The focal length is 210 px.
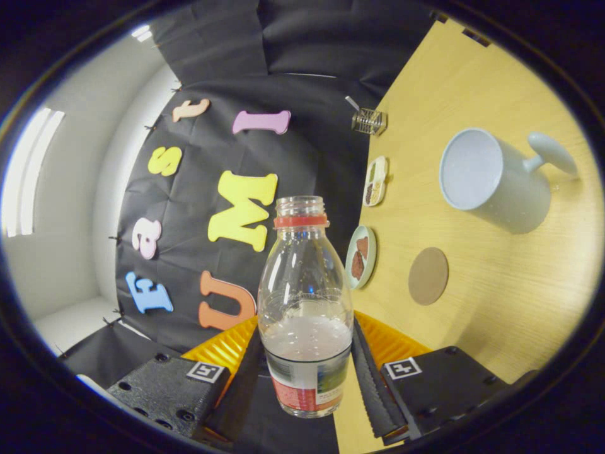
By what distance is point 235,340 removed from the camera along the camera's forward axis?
9.4cm

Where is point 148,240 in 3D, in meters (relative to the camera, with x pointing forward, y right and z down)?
(0.896, -0.840, 0.074)

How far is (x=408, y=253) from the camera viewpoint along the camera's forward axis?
35.2 cm

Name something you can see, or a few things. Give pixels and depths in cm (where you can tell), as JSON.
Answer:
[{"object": "bottle", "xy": [305, 309], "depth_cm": 9.4}, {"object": "coaster", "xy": [428, 275], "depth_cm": 26.4}, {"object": "cup", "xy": [491, 180]}]

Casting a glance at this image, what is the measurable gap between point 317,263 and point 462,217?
231 millimetres

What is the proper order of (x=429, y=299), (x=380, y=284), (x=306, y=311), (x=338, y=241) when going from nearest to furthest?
(x=306, y=311), (x=429, y=299), (x=380, y=284), (x=338, y=241)

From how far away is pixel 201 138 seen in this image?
0.895 metres

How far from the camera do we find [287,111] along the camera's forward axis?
848 mm

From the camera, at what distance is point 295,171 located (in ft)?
2.697

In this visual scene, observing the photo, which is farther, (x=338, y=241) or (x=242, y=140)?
(x=242, y=140)

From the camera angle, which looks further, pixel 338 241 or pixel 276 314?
pixel 338 241

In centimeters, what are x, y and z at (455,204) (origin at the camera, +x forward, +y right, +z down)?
(12.9, 12.0, -2.2)

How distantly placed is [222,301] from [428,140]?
976mm

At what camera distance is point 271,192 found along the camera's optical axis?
82.6cm

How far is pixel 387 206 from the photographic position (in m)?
0.515

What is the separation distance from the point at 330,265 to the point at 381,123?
0.644 m

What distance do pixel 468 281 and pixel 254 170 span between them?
85.7cm

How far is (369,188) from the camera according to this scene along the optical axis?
0.635 metres
